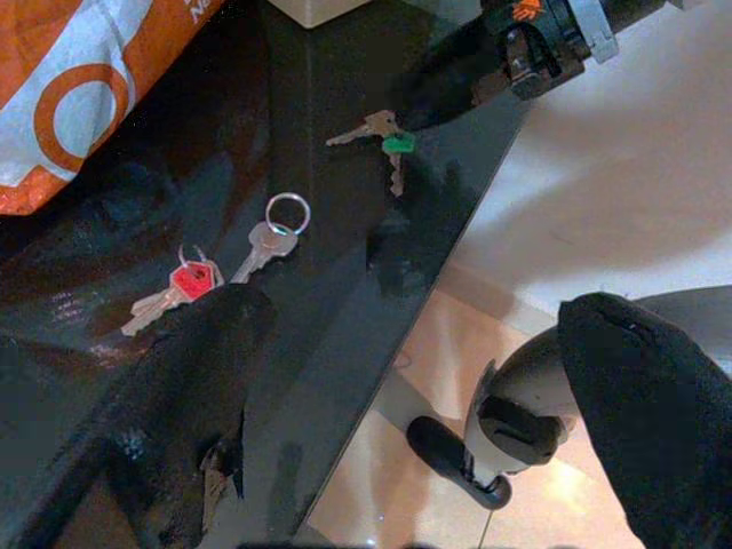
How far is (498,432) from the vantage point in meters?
0.519

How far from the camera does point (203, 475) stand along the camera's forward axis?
71 millimetres

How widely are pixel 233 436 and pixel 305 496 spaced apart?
0.135 meters

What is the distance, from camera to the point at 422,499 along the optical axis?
78.4cm

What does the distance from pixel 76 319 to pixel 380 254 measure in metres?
0.152

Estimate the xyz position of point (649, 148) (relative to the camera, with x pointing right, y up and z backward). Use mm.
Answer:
(316, 141, -522)

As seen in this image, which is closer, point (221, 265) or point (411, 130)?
point (221, 265)

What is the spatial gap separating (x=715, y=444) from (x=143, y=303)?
0.224 m

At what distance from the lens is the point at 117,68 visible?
24.2cm

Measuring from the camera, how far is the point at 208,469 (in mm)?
73

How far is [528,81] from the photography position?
22.2 centimetres

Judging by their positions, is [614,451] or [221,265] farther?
[221,265]

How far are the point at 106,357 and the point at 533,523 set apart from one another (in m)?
0.818

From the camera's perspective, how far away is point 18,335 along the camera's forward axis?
0.213 metres

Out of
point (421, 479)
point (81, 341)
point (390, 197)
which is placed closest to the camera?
point (81, 341)

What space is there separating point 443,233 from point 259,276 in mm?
105

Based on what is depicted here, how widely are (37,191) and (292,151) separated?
0.133m

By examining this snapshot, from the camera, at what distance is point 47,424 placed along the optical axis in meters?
0.198

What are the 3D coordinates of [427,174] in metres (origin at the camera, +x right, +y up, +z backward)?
(0.035, 0.060, -0.281)

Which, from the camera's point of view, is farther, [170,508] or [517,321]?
[517,321]

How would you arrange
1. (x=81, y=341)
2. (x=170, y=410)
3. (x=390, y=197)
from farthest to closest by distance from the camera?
(x=390, y=197) → (x=81, y=341) → (x=170, y=410)

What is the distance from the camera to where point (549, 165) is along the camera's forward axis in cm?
60.2

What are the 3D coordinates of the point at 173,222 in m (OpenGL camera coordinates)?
(-0.104, 0.027, -0.247)
